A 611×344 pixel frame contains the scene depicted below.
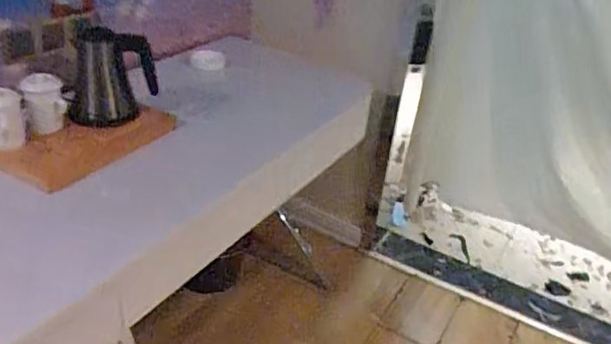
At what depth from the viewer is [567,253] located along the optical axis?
2290 millimetres

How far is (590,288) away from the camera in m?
2.234

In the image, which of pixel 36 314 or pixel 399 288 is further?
pixel 399 288

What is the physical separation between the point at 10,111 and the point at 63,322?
0.468 meters

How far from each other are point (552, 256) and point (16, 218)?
2.044 metres

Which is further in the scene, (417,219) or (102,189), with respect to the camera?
(417,219)

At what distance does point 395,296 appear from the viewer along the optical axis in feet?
6.676

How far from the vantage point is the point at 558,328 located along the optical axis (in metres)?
1.994

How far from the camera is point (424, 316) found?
6.391 feet

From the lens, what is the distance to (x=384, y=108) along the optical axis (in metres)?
1.958

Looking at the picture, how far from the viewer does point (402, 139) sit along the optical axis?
274.7cm

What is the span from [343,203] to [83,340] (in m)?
1.188

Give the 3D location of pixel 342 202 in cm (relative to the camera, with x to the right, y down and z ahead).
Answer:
(14.6, 12.2, 221.4)

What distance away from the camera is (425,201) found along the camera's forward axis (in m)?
2.514

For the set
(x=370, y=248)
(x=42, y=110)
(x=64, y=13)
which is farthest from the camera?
(x=370, y=248)

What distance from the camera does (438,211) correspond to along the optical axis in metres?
2.475

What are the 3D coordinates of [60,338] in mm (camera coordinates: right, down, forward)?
(-535, 363, 1224)

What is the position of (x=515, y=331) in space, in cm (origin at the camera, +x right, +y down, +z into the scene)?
(72.4, 55.0, 192.8)

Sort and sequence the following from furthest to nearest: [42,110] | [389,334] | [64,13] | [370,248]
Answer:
[370,248], [389,334], [64,13], [42,110]

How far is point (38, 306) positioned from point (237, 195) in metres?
0.511

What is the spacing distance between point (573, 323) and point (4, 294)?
6.058 feet

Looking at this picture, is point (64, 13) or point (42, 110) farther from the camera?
point (64, 13)

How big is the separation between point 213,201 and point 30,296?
0.438 m
